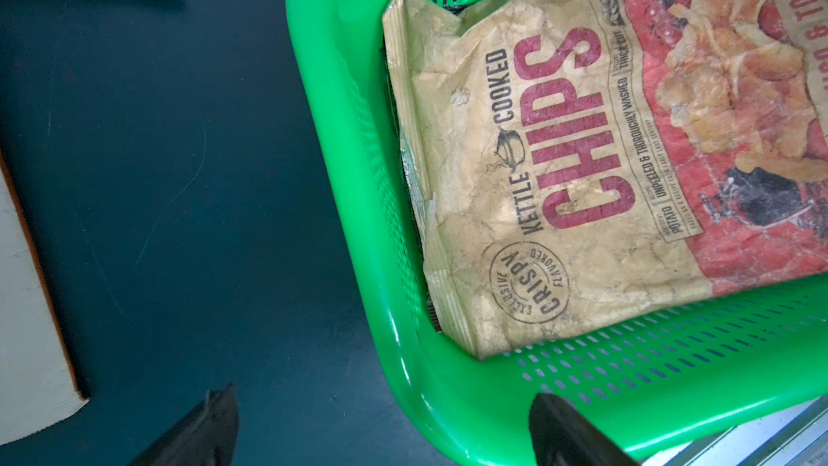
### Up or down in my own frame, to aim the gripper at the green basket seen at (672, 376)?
Shift down.

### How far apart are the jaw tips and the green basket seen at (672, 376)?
About 13.5 cm from the green basket.

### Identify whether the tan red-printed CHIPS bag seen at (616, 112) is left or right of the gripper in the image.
Looks like right.

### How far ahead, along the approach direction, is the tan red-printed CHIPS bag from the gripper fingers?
About 12.5 cm along the axis.

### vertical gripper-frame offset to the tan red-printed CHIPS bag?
Approximately 6.7 cm up.

